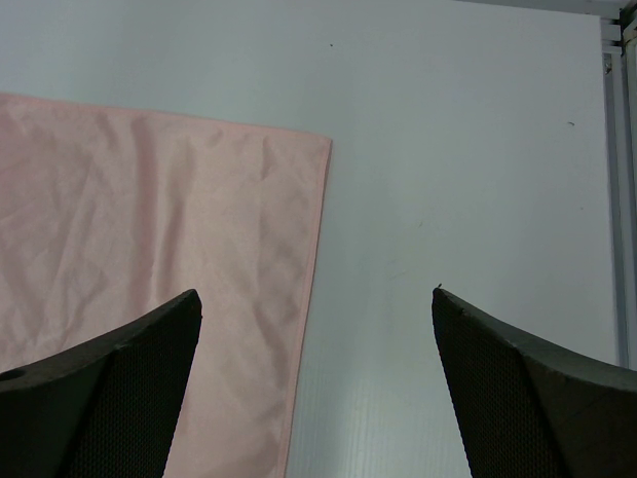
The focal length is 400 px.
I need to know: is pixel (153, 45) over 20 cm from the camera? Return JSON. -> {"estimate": true}
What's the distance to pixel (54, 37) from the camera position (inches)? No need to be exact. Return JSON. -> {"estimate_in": 17}
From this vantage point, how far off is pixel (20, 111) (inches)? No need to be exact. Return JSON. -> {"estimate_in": 16}
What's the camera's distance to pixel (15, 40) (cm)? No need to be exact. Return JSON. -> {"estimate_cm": 43}
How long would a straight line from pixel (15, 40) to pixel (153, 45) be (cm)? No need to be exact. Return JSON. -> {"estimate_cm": 15}
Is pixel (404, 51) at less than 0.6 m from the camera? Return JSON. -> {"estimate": true}
